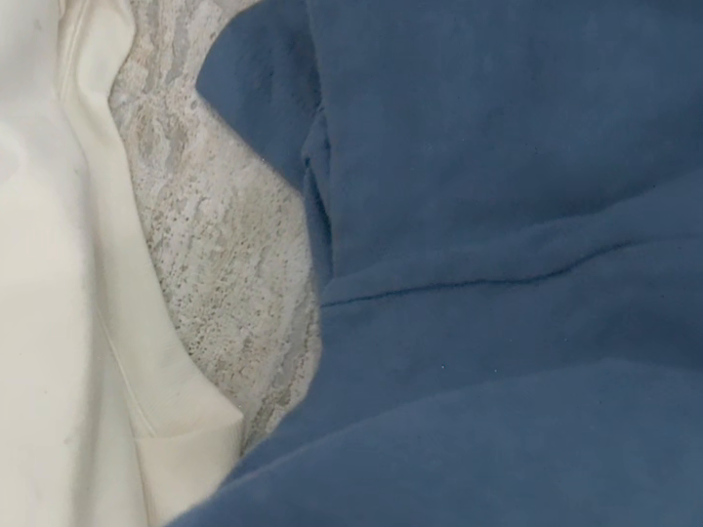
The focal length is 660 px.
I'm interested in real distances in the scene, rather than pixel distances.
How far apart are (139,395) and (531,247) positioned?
111 millimetres

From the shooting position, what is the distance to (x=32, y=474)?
164 millimetres

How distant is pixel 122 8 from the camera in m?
0.227

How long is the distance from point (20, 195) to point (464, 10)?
0.129 meters

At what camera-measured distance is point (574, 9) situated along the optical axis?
19.5cm

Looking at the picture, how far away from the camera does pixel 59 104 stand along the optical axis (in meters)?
0.206

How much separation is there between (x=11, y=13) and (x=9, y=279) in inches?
3.21

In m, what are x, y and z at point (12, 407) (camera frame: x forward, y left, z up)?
(0.170, 0.098, -0.038)

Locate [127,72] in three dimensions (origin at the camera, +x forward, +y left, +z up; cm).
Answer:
(23.2, 7.9, 6.3)

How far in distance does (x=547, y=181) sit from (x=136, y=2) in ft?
0.491

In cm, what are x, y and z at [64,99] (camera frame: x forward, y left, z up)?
(20.9, 9.4, 5.2)

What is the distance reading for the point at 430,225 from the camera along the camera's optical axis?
0.632 ft

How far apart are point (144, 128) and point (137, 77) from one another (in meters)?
0.019

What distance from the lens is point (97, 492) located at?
6.59 inches

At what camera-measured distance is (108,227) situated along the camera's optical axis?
0.205m

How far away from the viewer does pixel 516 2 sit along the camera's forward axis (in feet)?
0.644

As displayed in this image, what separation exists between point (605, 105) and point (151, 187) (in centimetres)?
12.6

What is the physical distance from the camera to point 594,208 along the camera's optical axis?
186mm
